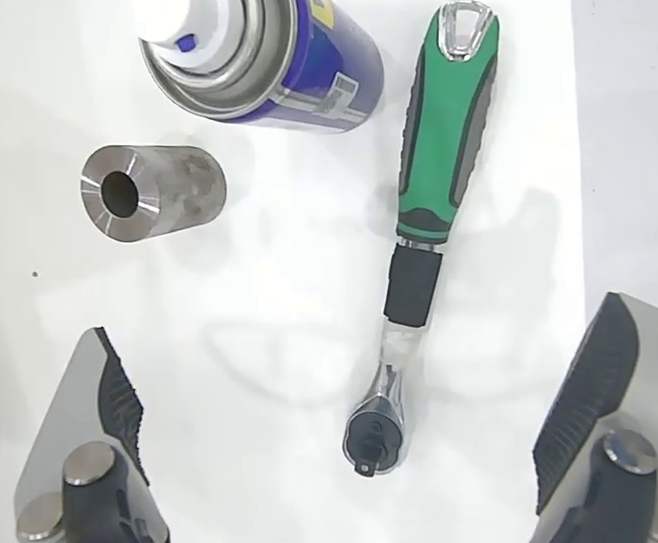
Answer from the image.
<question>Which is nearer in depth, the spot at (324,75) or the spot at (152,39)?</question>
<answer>the spot at (152,39)</answer>
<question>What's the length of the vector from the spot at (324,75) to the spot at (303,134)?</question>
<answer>7.8 cm</answer>
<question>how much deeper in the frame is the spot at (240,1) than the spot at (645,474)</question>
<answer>4.5 cm</answer>
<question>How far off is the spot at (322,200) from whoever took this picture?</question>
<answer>22.5 cm</answer>
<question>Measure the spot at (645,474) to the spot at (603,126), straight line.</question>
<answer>78.9 cm</answer>
